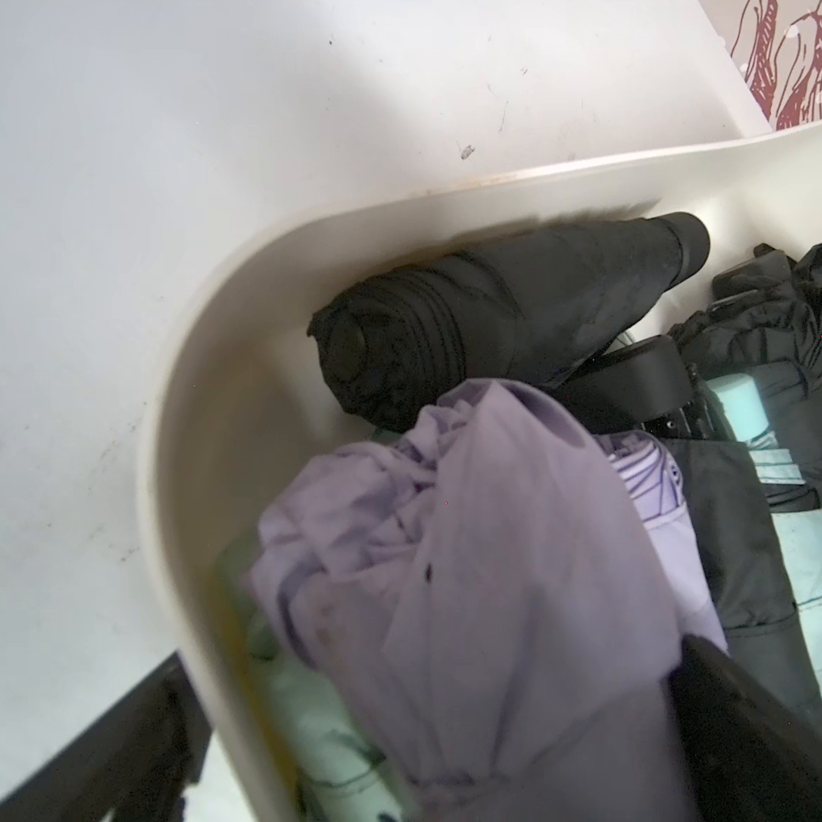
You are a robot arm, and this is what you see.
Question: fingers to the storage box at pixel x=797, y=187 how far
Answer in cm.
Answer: 31.1

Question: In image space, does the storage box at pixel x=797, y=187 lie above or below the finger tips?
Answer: above

